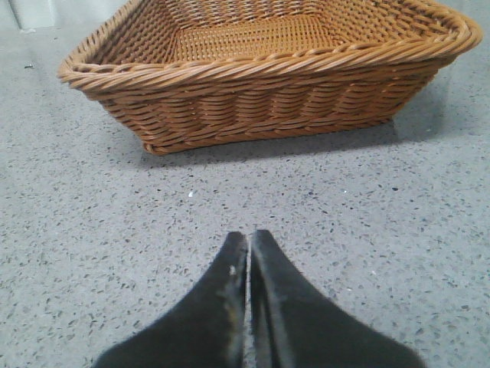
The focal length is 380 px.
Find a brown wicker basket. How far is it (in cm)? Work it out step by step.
Location: (268, 85)
Opposite edges: (58, 77), (433, 77)
Size in pixels = 433 − 58 = 375 px
True size ≈ 21.2 cm
Depth = focal length × true size ÷ size in pixels = 380 × 21.2 ÷ 375 = 21.5 cm
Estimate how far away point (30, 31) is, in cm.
60.3
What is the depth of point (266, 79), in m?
0.203
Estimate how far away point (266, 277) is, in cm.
8.2
